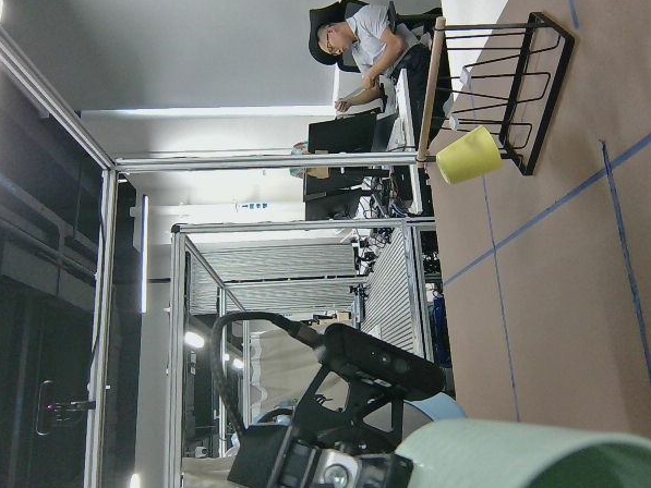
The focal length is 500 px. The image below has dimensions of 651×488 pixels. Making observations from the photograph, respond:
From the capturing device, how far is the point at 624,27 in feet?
1.913

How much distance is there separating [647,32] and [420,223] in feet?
5.007

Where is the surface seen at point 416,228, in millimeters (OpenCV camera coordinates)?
(372, -65, 2063)

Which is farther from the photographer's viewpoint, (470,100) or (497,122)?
(470,100)

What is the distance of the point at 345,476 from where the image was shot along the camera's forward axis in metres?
0.221

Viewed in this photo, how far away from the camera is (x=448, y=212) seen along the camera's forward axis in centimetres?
132.4

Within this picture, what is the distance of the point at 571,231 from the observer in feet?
2.366

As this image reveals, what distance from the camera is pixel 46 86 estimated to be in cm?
109.4

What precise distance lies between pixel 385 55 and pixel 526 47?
226.8cm

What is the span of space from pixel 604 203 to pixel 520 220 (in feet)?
0.819

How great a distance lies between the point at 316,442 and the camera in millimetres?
296

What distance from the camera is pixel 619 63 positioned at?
1.947 ft

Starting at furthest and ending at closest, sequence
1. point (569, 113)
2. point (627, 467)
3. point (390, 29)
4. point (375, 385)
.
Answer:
point (390, 29) > point (569, 113) > point (375, 385) > point (627, 467)

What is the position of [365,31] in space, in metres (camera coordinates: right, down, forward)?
(0.239, -1.264, 2.988)

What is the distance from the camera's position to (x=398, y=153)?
4.836ft

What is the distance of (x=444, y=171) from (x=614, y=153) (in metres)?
0.250

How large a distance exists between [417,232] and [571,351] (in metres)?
1.348

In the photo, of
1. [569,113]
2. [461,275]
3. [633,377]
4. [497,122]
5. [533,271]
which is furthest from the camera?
[461,275]

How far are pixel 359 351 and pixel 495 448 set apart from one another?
0.191 m

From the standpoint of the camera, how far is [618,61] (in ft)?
1.954

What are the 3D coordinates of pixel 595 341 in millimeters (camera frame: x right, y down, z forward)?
(367, 133, 676)

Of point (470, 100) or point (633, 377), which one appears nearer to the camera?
point (633, 377)

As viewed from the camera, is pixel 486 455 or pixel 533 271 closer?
pixel 486 455
